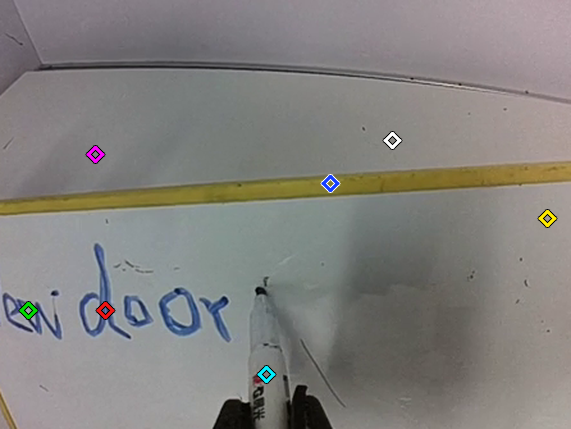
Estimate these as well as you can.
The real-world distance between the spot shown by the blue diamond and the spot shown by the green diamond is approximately 0.14 m.
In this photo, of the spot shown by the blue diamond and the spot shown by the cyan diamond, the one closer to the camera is the spot shown by the cyan diamond.
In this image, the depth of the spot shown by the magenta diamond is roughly 0.50 m.
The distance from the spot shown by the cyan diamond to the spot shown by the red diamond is 0.09 m.
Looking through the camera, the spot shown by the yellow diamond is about 0.13 m away.
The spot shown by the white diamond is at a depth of 0.44 m.
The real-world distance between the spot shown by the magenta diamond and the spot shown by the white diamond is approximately 0.35 m.
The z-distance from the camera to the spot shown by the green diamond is 0.17 m.
